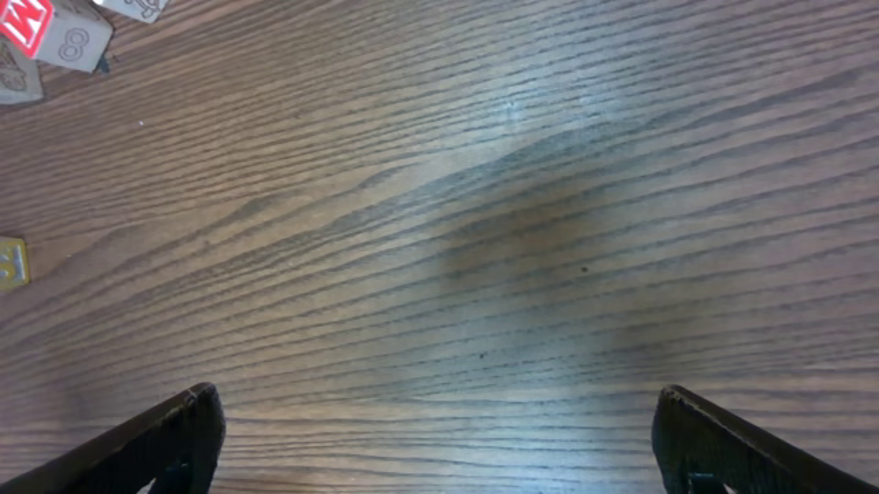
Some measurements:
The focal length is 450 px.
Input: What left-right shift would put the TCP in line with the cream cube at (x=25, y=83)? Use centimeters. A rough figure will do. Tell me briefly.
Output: Looks like 24 cm to the left.
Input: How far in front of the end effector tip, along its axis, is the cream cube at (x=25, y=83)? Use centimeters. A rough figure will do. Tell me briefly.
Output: Looks like 20 cm.
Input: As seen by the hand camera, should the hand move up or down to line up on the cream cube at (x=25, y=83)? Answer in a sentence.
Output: Shift up.
